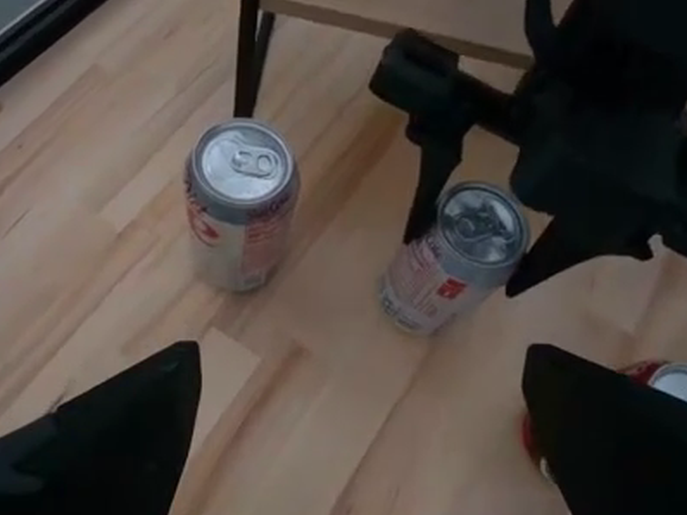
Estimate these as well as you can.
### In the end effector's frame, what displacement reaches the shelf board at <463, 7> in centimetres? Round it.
Right: 8 centimeters, up: 9 centimeters and forward: 27 centimeters.

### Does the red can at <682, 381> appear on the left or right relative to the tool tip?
Right.

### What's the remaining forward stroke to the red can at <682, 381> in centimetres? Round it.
Approx. 16 centimeters.

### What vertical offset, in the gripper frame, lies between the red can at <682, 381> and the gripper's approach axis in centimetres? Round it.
Down: 10 centimeters.

